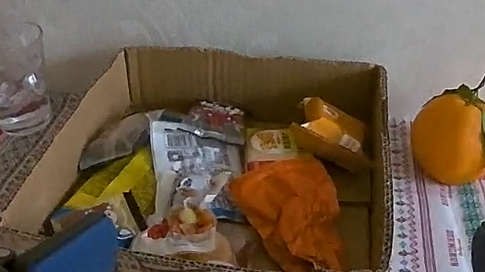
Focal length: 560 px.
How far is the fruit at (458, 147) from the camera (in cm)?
50.0
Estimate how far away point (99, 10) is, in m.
0.533
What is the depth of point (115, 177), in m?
0.423
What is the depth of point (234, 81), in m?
0.528
